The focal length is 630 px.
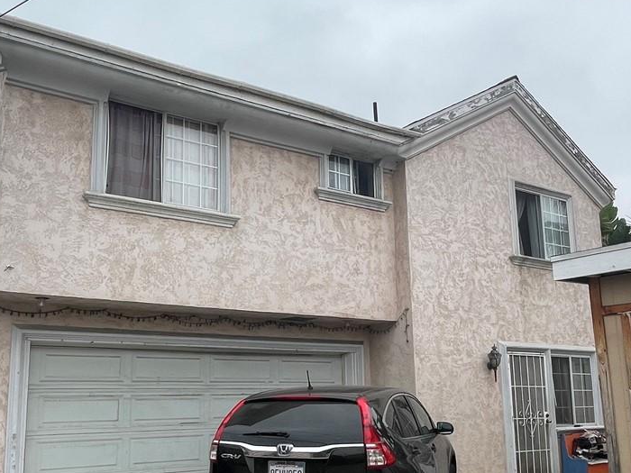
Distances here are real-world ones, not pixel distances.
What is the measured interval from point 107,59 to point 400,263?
213 inches

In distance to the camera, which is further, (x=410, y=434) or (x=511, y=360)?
(x=511, y=360)

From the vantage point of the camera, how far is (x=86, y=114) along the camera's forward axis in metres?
7.74

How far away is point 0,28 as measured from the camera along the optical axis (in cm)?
680

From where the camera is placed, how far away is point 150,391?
26.9ft

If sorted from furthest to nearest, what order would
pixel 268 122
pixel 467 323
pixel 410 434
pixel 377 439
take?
pixel 467 323 → pixel 268 122 → pixel 410 434 → pixel 377 439

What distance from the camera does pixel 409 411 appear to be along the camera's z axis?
6768mm

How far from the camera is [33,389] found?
7.28 metres

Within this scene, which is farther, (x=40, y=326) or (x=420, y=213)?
(x=420, y=213)

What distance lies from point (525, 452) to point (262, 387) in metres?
4.90

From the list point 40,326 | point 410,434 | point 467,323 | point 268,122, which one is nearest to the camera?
point 410,434

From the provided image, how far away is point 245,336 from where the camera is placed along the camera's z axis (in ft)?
29.9

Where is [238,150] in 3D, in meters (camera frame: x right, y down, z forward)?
(-1.11, -1.22, 9.05)

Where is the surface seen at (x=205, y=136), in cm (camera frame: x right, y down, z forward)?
(-156, -140, 886)

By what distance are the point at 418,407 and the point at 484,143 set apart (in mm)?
6023

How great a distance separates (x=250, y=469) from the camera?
16.7 feet

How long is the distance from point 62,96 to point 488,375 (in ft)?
25.9

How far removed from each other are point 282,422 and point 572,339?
28.7ft

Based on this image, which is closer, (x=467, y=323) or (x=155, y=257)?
(x=155, y=257)

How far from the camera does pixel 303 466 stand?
196 inches

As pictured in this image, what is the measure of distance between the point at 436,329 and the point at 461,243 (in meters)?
1.63

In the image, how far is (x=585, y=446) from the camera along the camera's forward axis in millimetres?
11351

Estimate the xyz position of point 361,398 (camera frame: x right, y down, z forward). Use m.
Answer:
(0.40, 1.41, 5.46)
